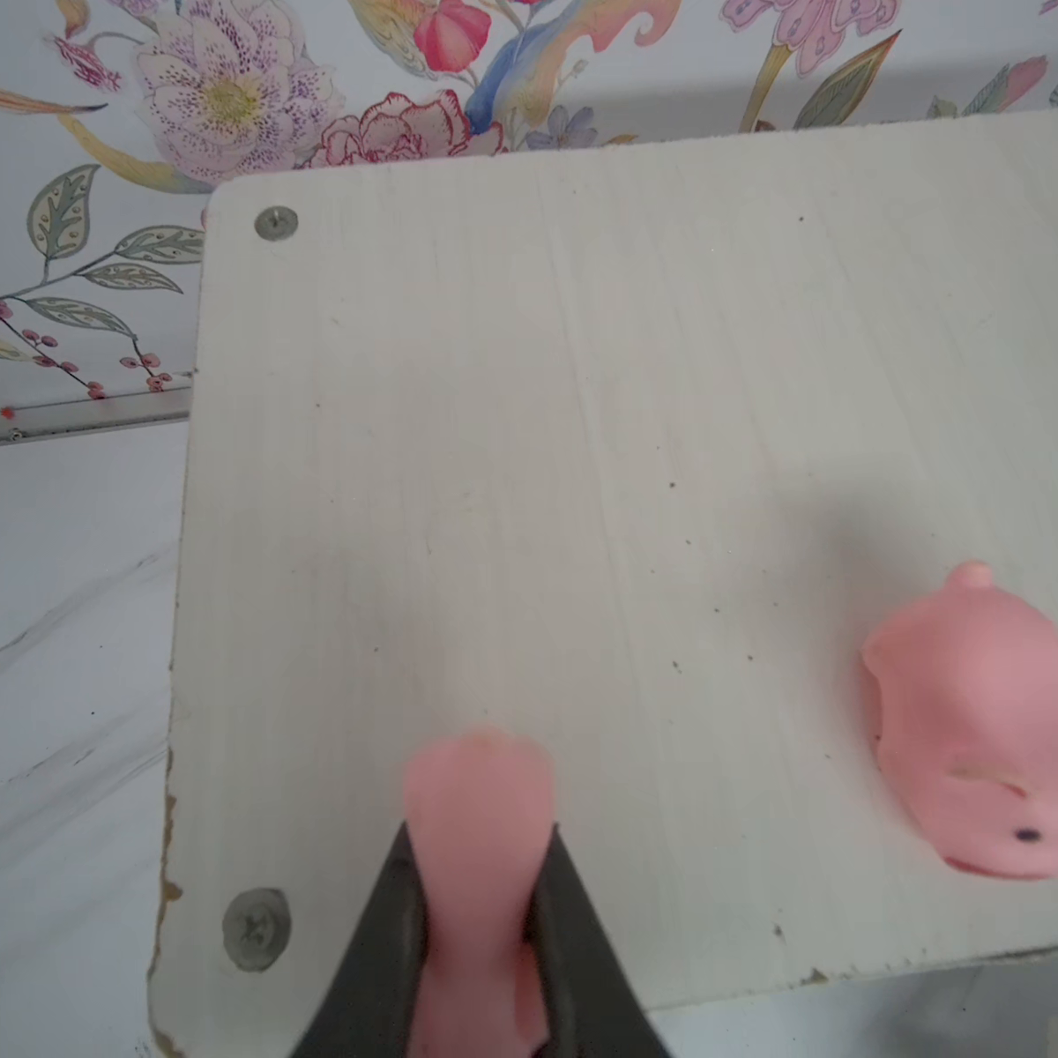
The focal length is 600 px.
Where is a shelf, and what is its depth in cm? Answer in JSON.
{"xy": [556, 413], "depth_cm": 14.7}
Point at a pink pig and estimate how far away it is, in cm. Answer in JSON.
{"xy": [480, 787], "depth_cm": 8.4}
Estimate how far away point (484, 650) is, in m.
0.126
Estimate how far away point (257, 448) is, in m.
0.143
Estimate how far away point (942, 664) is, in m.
0.104
